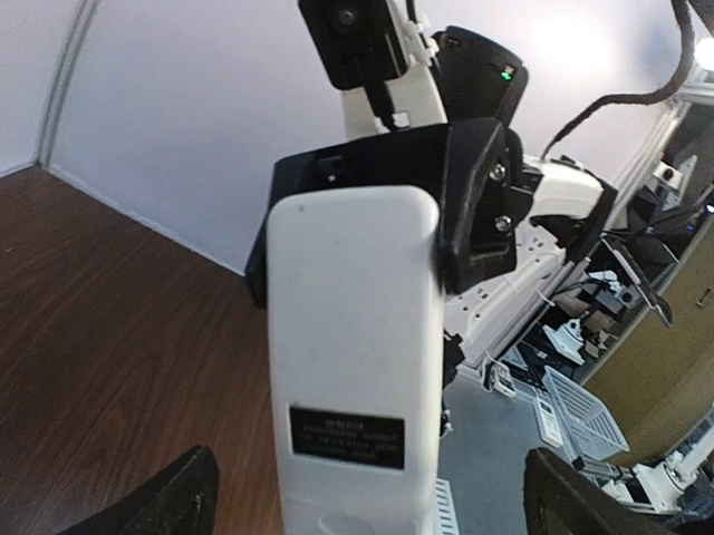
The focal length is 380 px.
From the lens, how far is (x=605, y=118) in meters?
0.54

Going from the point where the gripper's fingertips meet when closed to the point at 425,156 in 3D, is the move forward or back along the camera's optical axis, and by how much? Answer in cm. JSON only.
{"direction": "forward", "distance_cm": 5.0}

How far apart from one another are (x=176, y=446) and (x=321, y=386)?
0.29 meters

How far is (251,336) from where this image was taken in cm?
49.8

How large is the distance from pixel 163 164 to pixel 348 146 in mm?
556

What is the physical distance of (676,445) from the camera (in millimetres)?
1853

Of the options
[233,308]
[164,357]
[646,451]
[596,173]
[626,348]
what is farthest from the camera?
[626,348]

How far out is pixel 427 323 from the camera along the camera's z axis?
9.6 centimetres

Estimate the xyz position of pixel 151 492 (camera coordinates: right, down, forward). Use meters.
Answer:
(-0.048, 0.047, 0.065)

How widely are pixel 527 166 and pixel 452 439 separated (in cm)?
42.3

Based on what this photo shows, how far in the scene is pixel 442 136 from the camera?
13.7cm

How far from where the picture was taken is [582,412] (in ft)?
3.12

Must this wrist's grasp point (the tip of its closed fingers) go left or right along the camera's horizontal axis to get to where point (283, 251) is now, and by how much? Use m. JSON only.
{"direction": "left", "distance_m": 0.025}

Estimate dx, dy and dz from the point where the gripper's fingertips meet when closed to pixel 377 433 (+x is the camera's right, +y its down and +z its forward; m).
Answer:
(0.002, -0.010, 0.006)

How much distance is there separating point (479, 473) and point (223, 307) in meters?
0.45

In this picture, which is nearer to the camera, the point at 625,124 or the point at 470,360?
the point at 625,124

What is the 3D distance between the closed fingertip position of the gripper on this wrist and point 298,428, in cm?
2.7

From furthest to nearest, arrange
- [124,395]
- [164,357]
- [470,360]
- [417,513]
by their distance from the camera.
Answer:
[470,360]
[164,357]
[124,395]
[417,513]

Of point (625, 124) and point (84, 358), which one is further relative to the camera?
point (625, 124)

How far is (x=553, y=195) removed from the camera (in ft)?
1.08

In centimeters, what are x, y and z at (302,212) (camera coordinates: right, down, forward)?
(-1.8, -1.9, 10.5)

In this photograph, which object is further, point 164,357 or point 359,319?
point 164,357

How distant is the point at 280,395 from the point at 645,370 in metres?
2.94

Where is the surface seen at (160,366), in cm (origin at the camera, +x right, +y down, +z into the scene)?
(-23.0, 9.7, 36.8)

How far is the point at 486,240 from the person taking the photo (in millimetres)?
139

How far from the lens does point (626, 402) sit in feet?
7.12

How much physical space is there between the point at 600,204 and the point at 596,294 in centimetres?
38.6
